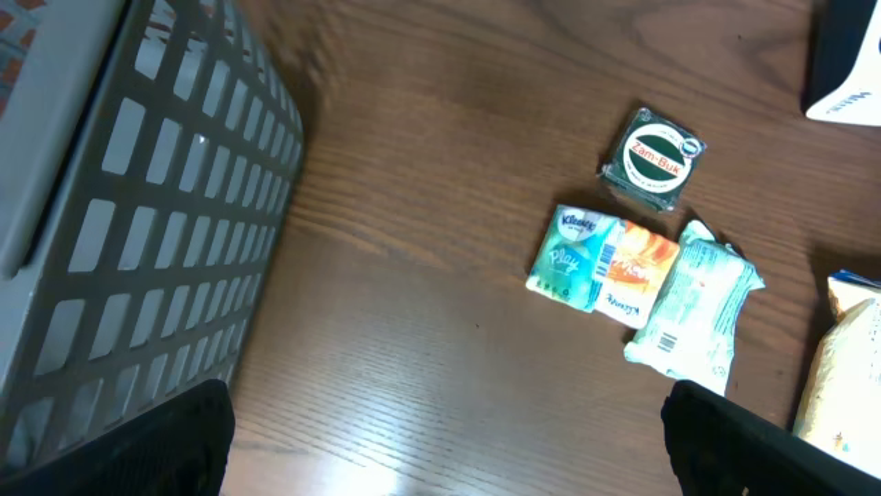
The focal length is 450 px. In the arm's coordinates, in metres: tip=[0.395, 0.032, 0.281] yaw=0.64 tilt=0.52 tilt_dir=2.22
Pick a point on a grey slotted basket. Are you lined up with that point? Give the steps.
Grey slotted basket: pixel (132, 287)
Going straight down, the gripper lands at: (442, 310)
Offset right in the picture ≈ -0.132 m
Offset up in the picture ≈ 0.021 m
Picture right, in the arm's axes = (cos(yaw), sin(yaw)) = (cos(0.64), sin(0.64)) = (0.802, 0.597)
Picture up, in the arm's axes = (-sin(yaw), cos(yaw)) = (-0.597, 0.802)
Move = offset right × picture right + offset up × picture up = -0.132 × (0.802, 0.597) + 0.021 × (-0.597, 0.802) = (-0.118, -0.062) m
Target = tip + move = (0.395, 0.032) + (-0.118, -0.062) = (0.277, -0.030) m
Distance to move = √((-0.118)² + (-0.062)²) = 0.133 m
Lined up (within 0.02 m)? 0.133 ≥ 0.02, so no
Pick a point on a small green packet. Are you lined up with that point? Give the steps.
Small green packet: pixel (658, 150)
Going straight down, the gripper lands at: (442, 310)
Offset right in the picture ≈ 0.172 m
Offset up in the picture ≈ 0.131 m
Picture right, in the arm's axes = (cos(yaw), sin(yaw)) = (cos(0.64), sin(0.64)) = (0.802, 0.597)
Picture up, in the arm's axes = (-sin(yaw), cos(yaw)) = (-0.597, 0.802)
Move = offset right × picture right + offset up × picture up = 0.172 × (0.802, 0.597) + 0.131 × (-0.597, 0.802) = (0.060, 0.208) m
Target = tip + move = (0.395, 0.032) + (0.060, 0.208) = (0.455, 0.240) m
Distance to move = √(0.060² + 0.208²) = 0.216 m
Lined up (within 0.02 m)? 0.216 ≥ 0.02, so no
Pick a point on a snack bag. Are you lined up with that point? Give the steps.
Snack bag: pixel (683, 343)
Going straight down, the gripper lands at: (442, 310)
Offset right in the picture ≈ 0.188 m
Offset up in the picture ≈ -0.023 m
Picture right, in the arm's axes = (cos(yaw), sin(yaw)) = (cos(0.64), sin(0.64)) = (0.802, 0.597)
Picture up, in the arm's axes = (-sin(yaw), cos(yaw)) = (-0.597, 0.802)
Move = offset right × picture right + offset up × picture up = 0.188 × (0.802, 0.597) + (-0.023) × (-0.597, 0.802) = (0.165, 0.094) m
Target = tip + move = (0.395, 0.032) + (0.165, 0.094) = (0.560, 0.126) m
Distance to move = √(0.165² + 0.094²) = 0.190 m
Lined up (within 0.02 m)? 0.190 ≥ 0.02, so no
